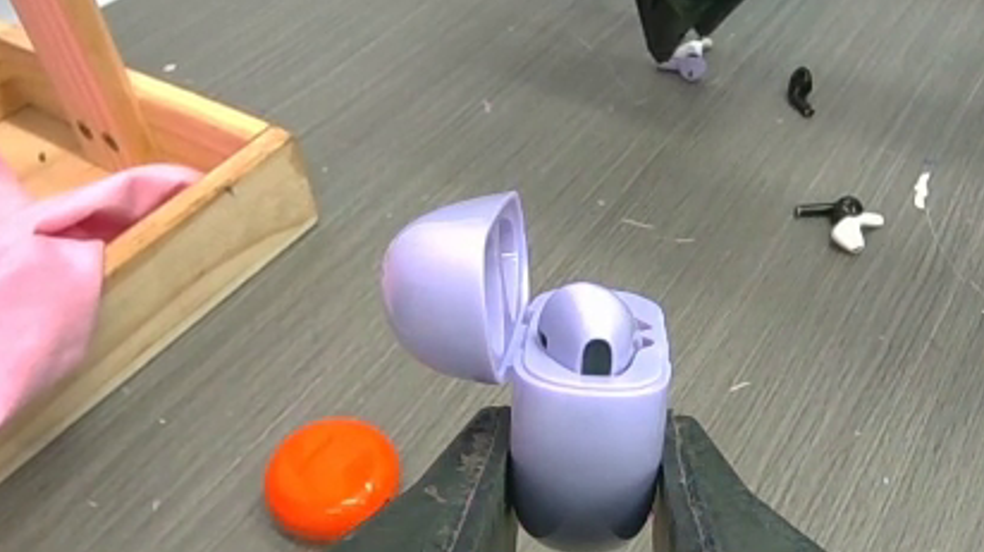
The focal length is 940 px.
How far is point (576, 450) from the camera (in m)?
0.115
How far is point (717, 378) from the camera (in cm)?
39.7
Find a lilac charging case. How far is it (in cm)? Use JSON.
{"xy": [581, 354], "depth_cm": 11.6}
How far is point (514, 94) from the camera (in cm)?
55.4
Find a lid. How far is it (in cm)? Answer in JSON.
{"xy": [454, 271], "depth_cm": 11.7}
